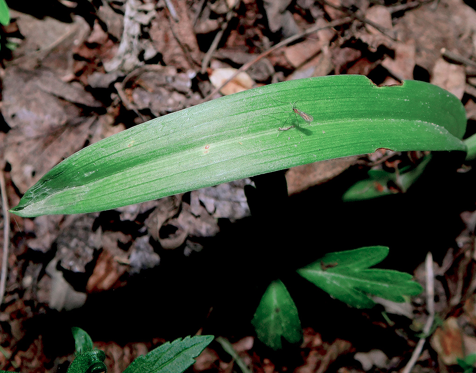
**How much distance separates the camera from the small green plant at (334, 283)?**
11.9 centimeters

